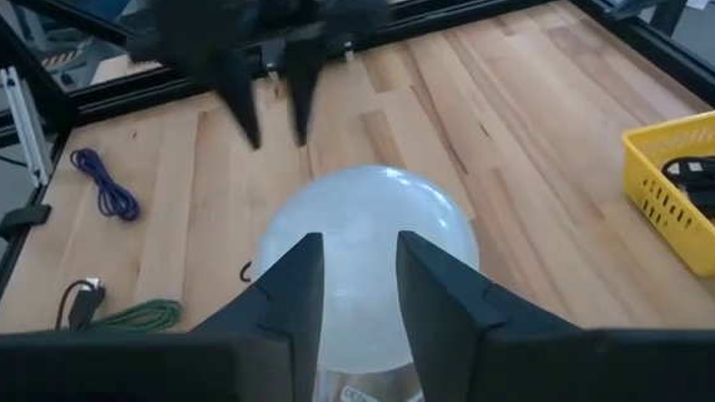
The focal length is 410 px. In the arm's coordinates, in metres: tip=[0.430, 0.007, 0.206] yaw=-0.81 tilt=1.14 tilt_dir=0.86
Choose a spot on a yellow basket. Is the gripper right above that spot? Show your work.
Yellow basket: pixel (693, 137)
Going straight down, the gripper lands at: (380, 319)
Error right in the image ≈ 0.251 m
Error up in the image ≈ 0.184 m
Image right, in the arm's axes = (cos(yaw), sin(yaw)) = (cos(-0.81), sin(-0.81)) = (0.689, -0.724)
Image up, in the arm's axes = (-sin(yaw), cos(yaw)) = (0.724, 0.689)
Move = error right × image right + error up × image up = 0.251 × (0.689, -0.724) + 0.184 × (0.724, 0.689) = (0.306, -0.055) m
Goal = tip + move = (0.430, 0.007) + (0.306, -0.055) = (0.736, -0.048) m
Length of the move = √(0.306² + (-0.055)²) = 0.311 m
Lined up (within 0.02 m)? 0.311 ≥ 0.02, so no
